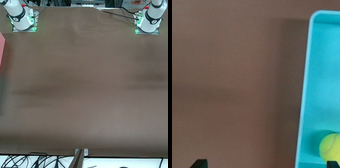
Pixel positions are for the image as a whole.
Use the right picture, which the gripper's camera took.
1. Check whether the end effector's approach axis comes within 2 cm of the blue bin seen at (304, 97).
no
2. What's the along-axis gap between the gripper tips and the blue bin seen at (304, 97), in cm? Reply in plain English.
Along the tool axis, the blue bin seen at (304, 97) sits beyond the tool tip by 14.5 cm.
